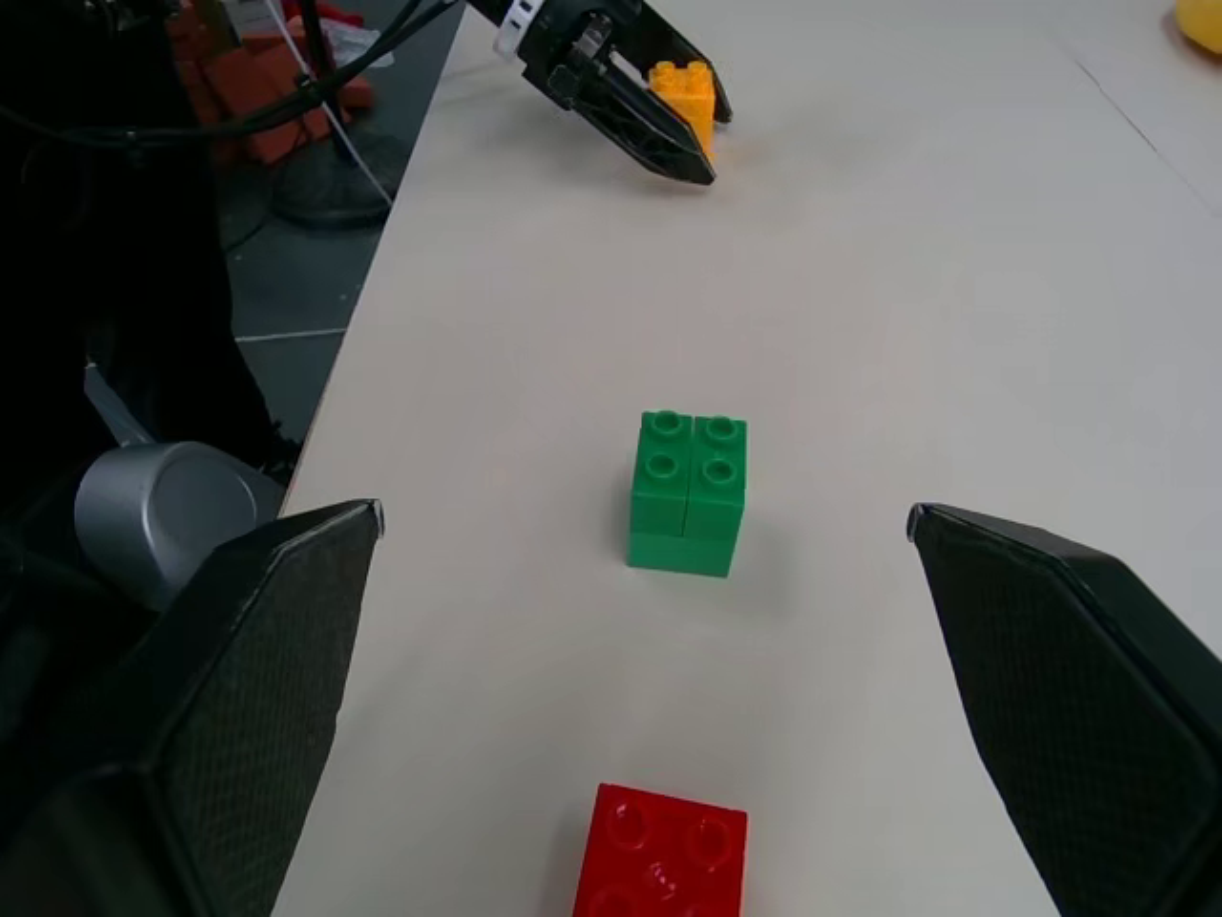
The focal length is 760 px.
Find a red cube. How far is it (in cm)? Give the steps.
Position in the image: (663, 854)
Opposite edges: (587, 849), (741, 877)
Apparent size = √((741 − 587)² + (877 − 849)²) = 157 px
Physical size ≈ 2.9 cm
Depth = focal length × physical size / apparent size = 760 × 2.9 / 157 = 14.0 cm
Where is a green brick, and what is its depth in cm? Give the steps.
Position in the image: (663, 447)
Opposite edges: (655, 534), (668, 410)
Apparent size = √((668 − 655)² + (534 − 410)²) = 125 px
Physical size ≈ 3.4 cm
Depth = focal length × physical size / apparent size = 760 × 3.4 / 125 = 20.7 cm
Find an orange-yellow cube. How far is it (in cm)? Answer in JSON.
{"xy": [684, 86], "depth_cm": 35.3}
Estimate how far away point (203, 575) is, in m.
0.07
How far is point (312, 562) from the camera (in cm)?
7.9
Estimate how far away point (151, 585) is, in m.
0.36
